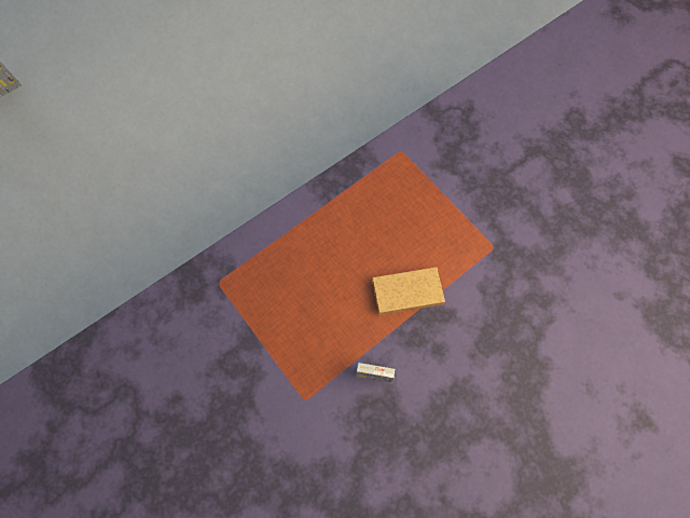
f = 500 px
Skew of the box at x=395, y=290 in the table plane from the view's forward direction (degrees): 83 deg
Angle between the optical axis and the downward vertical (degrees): 19 deg
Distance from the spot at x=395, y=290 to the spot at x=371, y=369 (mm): 150 mm
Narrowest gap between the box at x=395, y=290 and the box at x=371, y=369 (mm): 92 mm
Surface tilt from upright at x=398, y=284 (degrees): 90 deg
